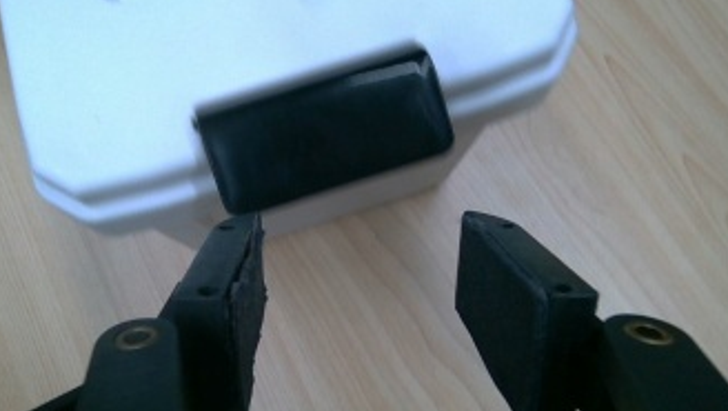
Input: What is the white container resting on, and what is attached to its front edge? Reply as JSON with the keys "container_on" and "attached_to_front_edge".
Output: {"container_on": "light wood-grain surface", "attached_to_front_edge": "black latch or handle"}
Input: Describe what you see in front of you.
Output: A white box with a lid sits on a light wood-grain surface, and a glossy black latch or handle is on its near edge. The two black fingers of my gripper reach in from the bottom of the view, spread apart.
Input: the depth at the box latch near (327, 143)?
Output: roughly 13.4 centimeters
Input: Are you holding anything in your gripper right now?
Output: No, my gripper's fingers are apart with nothing held between them.
